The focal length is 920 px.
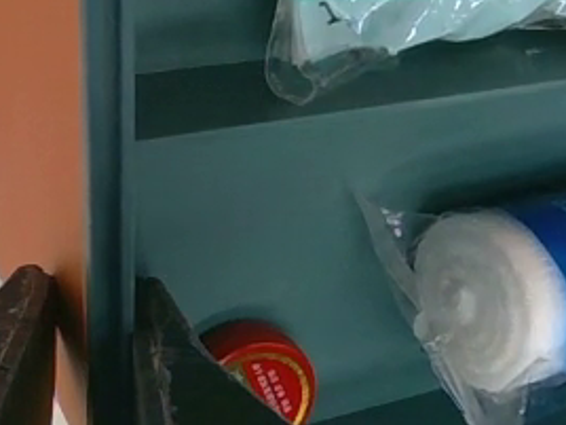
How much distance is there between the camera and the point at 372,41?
133 mm

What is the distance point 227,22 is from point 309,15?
25 mm

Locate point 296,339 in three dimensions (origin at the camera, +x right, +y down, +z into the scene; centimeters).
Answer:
(0.2, 2.3, 17.2)

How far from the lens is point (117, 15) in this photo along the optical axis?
3.94 inches

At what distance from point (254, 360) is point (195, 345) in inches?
2.23

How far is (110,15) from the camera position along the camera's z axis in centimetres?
10.1

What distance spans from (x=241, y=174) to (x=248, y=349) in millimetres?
31

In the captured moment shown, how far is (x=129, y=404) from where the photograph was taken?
0.414ft

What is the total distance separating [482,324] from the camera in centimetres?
15.9

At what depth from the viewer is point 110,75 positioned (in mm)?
103

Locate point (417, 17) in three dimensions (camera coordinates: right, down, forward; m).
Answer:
(0.018, -0.028, 0.134)

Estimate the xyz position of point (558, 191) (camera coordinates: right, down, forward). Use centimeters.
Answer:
(4.9, -0.4, 17.6)

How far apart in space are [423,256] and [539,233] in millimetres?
19

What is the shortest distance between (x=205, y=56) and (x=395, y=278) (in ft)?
0.173

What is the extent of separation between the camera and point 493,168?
6.85 inches

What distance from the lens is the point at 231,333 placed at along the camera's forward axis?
16.4cm

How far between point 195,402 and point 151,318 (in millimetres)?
28

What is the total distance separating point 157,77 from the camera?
0.486 ft
